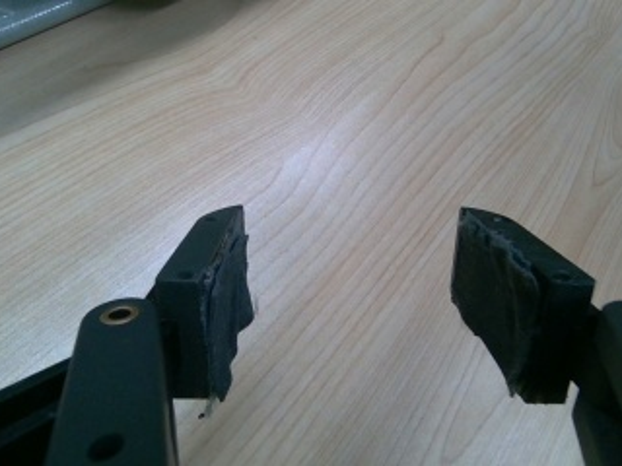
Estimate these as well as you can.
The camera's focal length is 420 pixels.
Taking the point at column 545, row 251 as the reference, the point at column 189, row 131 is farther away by 11 centimetres.
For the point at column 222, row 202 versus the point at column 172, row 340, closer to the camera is the point at column 172, row 340.
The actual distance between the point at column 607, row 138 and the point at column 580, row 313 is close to 26 centimetres.
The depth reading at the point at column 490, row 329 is 9 centimetres.
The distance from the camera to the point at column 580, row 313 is 7 centimetres.
